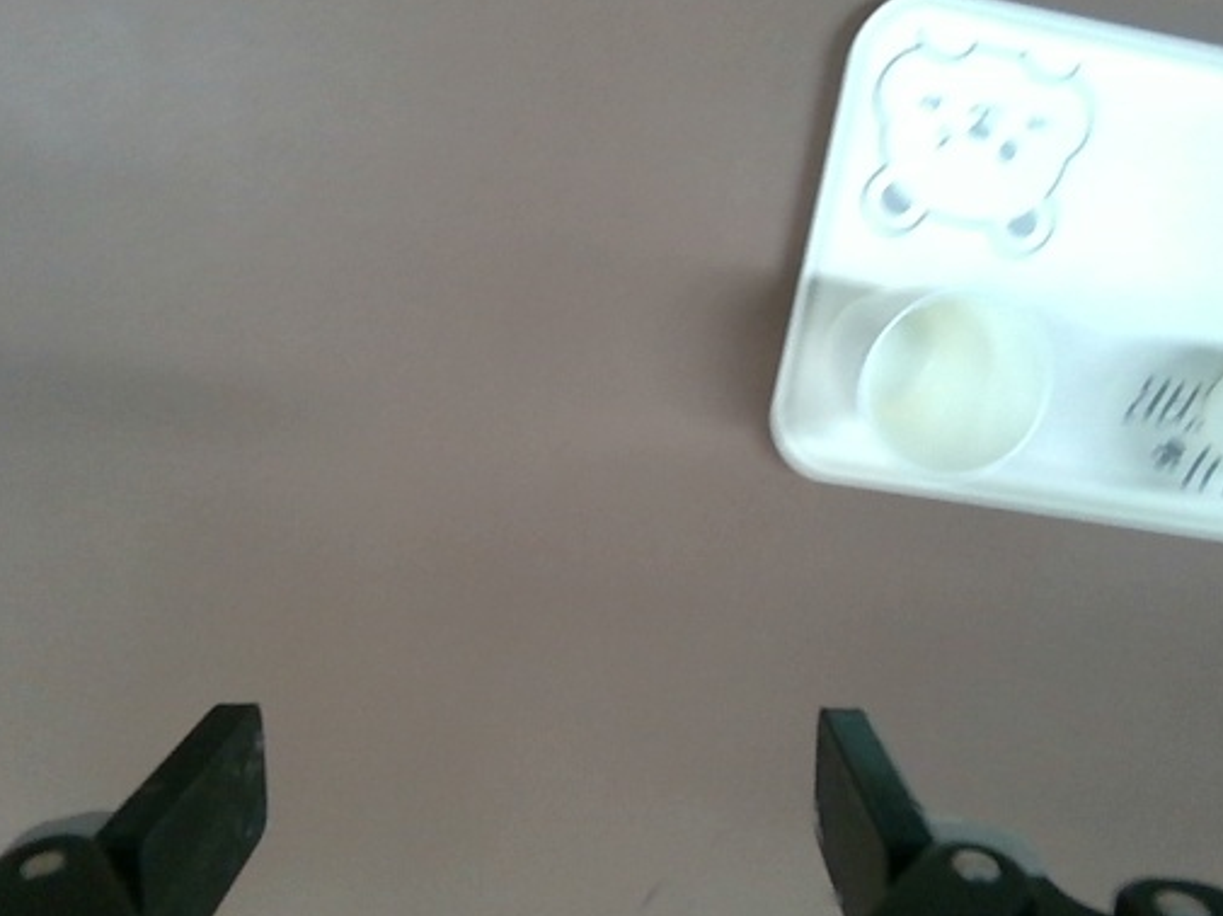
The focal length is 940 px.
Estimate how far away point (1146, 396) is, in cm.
45.7
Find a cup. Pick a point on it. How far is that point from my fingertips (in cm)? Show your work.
Where the fingertips would meet: at (539, 758), depth ≈ 16.4 cm
Cup: at (948, 369), depth ≈ 44.2 cm
Ahead = object depth − fingertip depth = 44.2 − 16.4 = 27.8 cm
Right of the fingertips ≈ 17.5 cm
Down from the fingertips ≈ -7.8 cm
Total distance = √(ahead² + right² + down²) = √(27.8² + 17.5² + (-7.8)²) = 33.8 cm
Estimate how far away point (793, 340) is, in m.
0.43
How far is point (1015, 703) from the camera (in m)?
0.49
